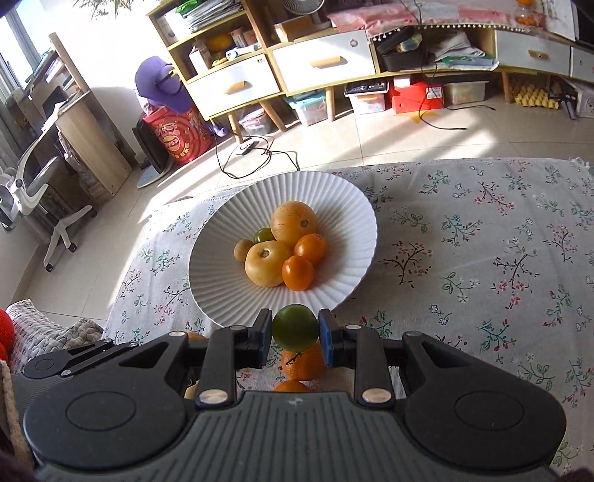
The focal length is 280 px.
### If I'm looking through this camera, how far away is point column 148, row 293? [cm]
It's 34.9 cm away.

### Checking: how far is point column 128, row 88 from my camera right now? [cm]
Somewhere near 117.6 cm.

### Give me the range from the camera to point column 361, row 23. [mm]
Maybe 704 mm.

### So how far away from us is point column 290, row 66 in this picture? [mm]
The camera is 877 mm from point column 290, row 66.

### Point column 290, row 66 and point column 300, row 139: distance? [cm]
Straight line: 31.3 cm.

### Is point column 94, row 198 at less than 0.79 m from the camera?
nope

